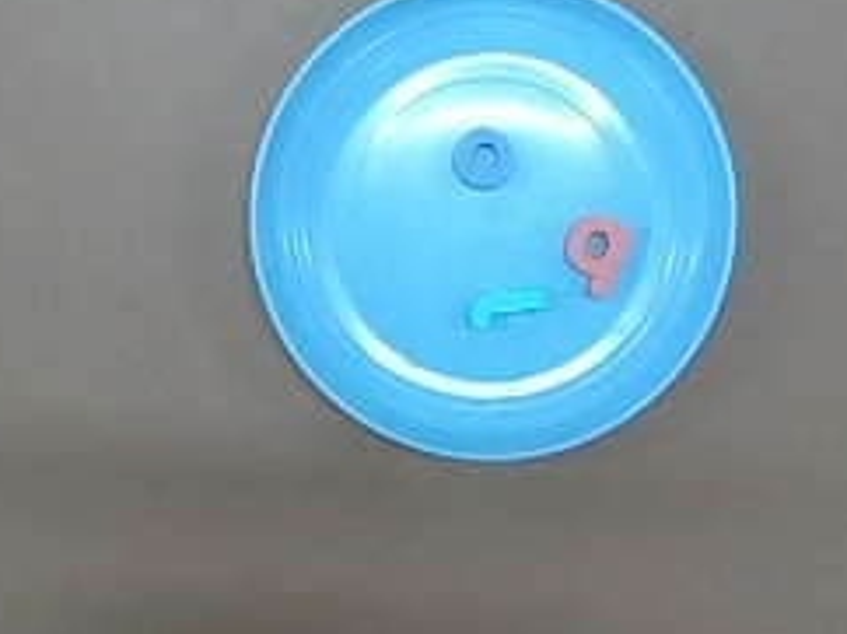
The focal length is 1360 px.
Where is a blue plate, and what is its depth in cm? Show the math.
Pixel: (355, 253)
Endpoints: (322, 45), (668, 392)
Apparent span = √((668 − 322)² + (392 − 45)²) = 490 px
Actual span ≈ 20.0 cm
Distance from the camera = focal length × actual span / apparent span = 1360 × 20.0 / 490 = 55.5 cm
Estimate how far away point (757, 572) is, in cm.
59.7
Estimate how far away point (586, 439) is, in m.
0.561
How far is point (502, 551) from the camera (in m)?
0.593
